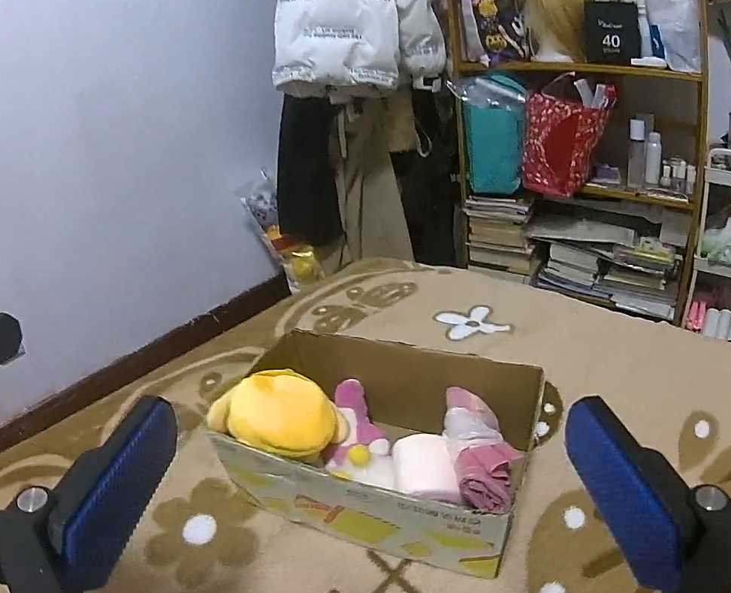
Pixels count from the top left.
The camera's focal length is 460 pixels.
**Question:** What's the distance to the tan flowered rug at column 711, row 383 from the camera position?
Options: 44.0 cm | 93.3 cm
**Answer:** 44.0 cm

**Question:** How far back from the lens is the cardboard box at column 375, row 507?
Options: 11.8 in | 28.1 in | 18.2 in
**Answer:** 11.8 in

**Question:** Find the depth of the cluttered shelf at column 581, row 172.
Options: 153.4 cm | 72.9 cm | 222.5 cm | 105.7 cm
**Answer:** 105.7 cm

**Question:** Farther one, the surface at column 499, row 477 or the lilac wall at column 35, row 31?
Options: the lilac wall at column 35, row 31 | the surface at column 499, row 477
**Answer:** the lilac wall at column 35, row 31

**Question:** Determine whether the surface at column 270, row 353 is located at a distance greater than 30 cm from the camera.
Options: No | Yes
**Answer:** Yes

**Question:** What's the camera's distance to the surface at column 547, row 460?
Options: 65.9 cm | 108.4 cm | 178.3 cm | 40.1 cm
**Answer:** 40.1 cm

